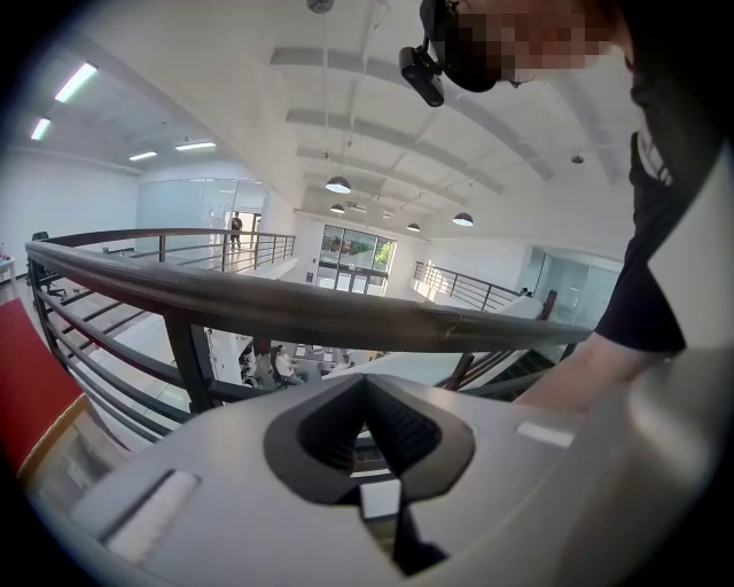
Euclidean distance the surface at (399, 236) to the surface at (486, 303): 4.45m.
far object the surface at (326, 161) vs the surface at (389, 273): The surface at (389, 273).
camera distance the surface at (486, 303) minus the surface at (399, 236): -3.03m.
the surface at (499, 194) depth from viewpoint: 3.46m.
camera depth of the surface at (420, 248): 7.34m.
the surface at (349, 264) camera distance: 7.49m.
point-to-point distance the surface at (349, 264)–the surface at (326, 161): 4.20m.
